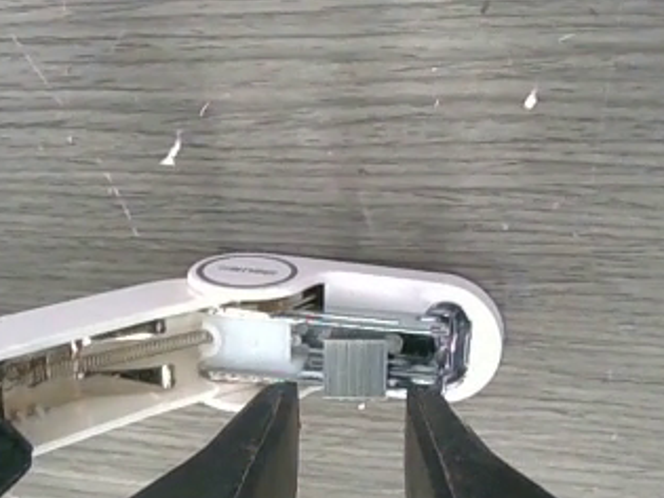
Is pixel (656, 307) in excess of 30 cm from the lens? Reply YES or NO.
NO
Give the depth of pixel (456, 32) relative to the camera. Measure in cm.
16.7
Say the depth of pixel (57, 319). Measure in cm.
15.0
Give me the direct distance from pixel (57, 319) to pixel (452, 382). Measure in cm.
7.8
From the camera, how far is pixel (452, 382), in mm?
168
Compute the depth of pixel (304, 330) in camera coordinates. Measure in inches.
6.5
